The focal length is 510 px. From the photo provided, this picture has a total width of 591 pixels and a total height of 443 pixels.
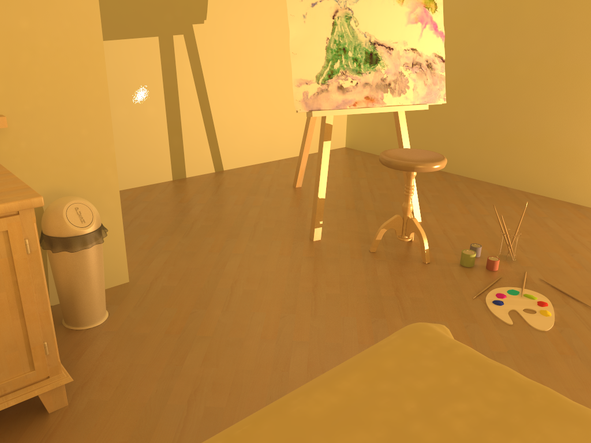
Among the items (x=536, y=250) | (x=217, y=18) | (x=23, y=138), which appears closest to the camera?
(x=23, y=138)

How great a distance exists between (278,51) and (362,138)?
4.11 ft

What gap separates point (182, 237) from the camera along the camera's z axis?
299 cm

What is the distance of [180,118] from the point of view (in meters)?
3.96

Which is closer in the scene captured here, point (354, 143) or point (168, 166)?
point (168, 166)

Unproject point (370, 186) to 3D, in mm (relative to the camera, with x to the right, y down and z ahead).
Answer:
(593, -280, 4033)

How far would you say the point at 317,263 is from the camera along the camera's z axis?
2.71 metres

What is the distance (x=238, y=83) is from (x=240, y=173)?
73cm

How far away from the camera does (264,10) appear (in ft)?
13.7

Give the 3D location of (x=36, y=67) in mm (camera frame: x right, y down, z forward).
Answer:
(-983, -586, 1944)

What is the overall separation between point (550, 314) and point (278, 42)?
3141mm

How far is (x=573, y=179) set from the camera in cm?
369

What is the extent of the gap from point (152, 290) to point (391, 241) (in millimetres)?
1381

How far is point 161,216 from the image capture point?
10.9ft

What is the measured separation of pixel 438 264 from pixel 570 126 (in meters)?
1.75

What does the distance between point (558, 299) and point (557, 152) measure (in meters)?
1.74

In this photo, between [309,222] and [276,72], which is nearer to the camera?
[309,222]

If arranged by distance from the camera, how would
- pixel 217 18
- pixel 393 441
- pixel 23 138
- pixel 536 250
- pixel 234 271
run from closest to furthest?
pixel 393 441 < pixel 23 138 < pixel 234 271 < pixel 536 250 < pixel 217 18

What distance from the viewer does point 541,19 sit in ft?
11.9

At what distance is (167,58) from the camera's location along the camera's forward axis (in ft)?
12.3

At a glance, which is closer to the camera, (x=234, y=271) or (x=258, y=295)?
(x=258, y=295)

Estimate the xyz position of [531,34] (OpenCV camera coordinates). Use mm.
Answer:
(1702, -1348, 3685)

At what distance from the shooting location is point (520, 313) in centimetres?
226
